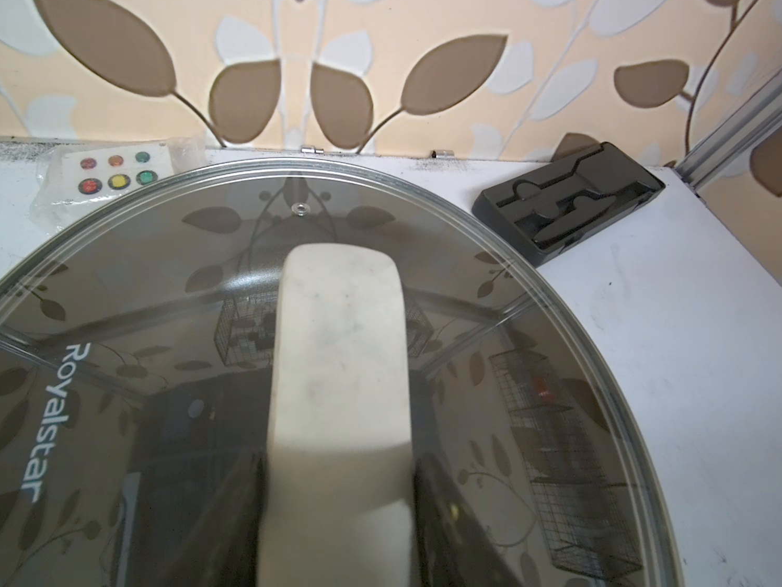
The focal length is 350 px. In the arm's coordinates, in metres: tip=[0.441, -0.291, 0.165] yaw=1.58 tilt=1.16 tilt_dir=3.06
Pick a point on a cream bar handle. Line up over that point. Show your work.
Cream bar handle: at (340, 340)
Spot straight below the gripper: (340, 469)
Offset right in the image ≈ -0.003 m
Offset up in the image ≈ 0.029 m
Image right, in the arm's axes = (cos(yaw), sin(yaw)) = (cos(1.58), sin(1.58)) = (-0.009, 1.000)
Image up, in the arm's axes = (-sin(yaw), cos(yaw)) = (-1.000, -0.009)
Move = offset right · image right + offset up · image up = -0.003 · (-0.009, 1.000) + 0.029 · (-1.000, -0.009) = (-0.029, -0.003) m
Target = tip + move = (0.441, -0.291) + (-0.029, -0.003) = (0.412, -0.294) m
Distance to move = √((-0.029)² + (-0.003)²) = 0.029 m
Lined up before the move (within 0.02 m)? 0.029 ≥ 0.02, so no
